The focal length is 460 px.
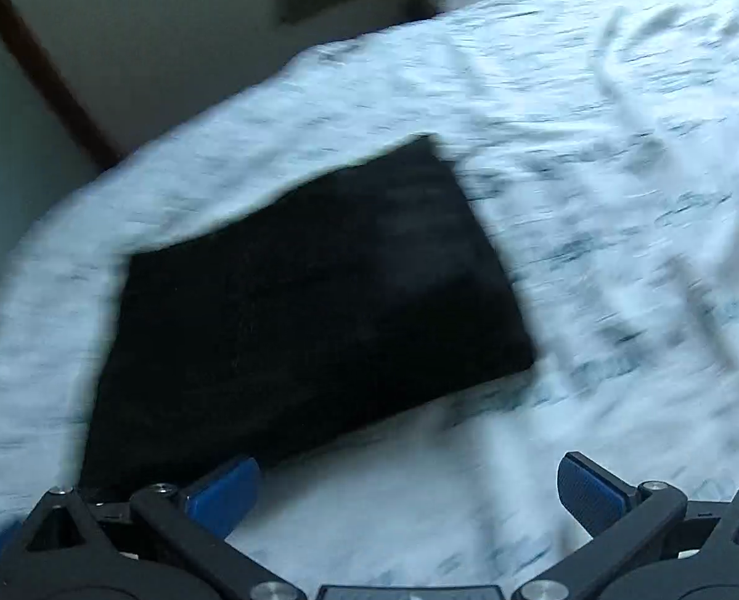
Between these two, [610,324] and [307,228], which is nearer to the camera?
[610,324]

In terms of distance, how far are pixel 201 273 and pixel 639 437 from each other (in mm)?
280

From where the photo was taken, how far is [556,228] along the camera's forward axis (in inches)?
9.21

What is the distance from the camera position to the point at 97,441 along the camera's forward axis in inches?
9.71

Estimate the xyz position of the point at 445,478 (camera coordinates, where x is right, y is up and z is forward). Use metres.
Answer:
(0.031, -0.074, 0.179)

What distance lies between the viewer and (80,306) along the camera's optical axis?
41.3 cm

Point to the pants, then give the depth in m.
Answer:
(306, 302), 0.244 m

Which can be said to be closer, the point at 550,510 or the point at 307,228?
the point at 550,510

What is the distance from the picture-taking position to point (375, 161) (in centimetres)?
28.1

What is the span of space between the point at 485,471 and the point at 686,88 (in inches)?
13.32

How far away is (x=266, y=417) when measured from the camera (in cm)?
20.8

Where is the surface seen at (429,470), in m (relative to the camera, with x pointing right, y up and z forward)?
(0.025, -0.072, 0.184)

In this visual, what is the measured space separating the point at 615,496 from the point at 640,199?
198 millimetres

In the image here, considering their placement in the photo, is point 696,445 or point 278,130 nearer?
point 696,445

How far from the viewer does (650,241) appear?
0.671 feet

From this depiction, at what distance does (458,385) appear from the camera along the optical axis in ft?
0.656

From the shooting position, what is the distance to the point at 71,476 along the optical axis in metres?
0.266

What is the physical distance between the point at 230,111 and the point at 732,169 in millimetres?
603
